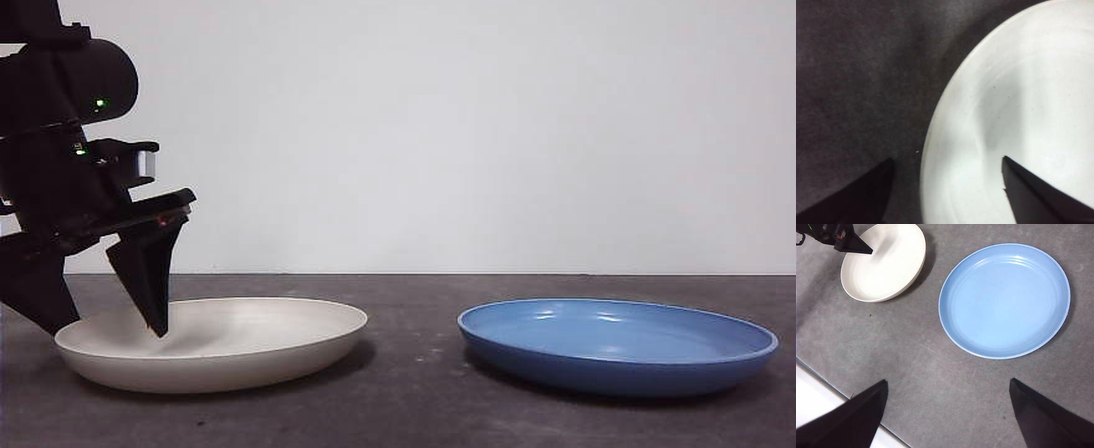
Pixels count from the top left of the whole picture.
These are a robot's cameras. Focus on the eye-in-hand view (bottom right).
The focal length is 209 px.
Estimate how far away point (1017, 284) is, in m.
0.35
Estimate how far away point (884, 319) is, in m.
0.42
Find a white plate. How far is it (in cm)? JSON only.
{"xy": [884, 264], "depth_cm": 45.9}
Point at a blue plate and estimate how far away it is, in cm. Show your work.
Location: (1005, 301)
Opposite edges: (938, 301), (1070, 301)
Size in the image = 1070 − 938 = 132 px
Actual size ≈ 19.9 cm
Distance from the camera = focal length × actual size / size in the image = 209 × 19.9 / 132 = 31.5 cm
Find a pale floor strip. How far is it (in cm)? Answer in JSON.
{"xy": [814, 402], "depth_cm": 39.7}
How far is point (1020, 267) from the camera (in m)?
0.36
